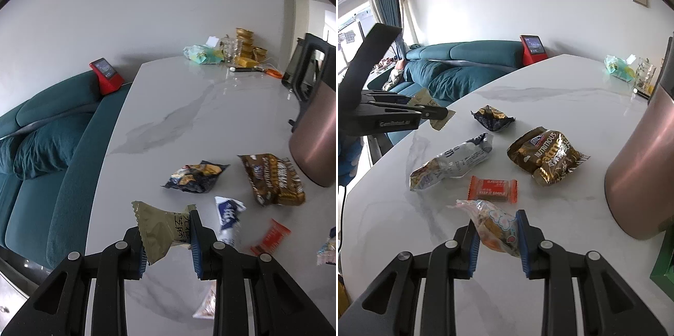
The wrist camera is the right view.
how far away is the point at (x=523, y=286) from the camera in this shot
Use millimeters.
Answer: 140 mm
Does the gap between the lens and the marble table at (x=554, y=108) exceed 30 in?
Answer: No
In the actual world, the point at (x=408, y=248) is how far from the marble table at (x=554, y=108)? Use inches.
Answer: 14.3 in
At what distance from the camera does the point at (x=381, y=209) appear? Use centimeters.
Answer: 19.9 cm
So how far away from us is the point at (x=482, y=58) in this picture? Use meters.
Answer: 0.878 m
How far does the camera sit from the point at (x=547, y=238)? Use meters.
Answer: 0.171 m
